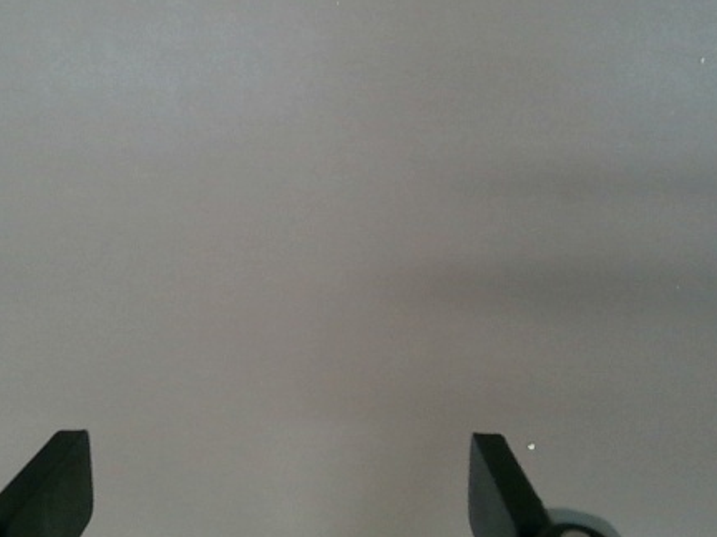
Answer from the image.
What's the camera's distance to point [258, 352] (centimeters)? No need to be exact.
Approx. 64 cm

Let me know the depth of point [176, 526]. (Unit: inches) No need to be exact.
Approx. 27 in

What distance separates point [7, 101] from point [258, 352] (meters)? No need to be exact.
Approx. 0.34 m

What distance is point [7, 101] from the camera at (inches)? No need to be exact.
Approx. 23 in

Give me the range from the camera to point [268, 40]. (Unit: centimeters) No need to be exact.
Approx. 57 cm

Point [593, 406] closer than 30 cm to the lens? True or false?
False

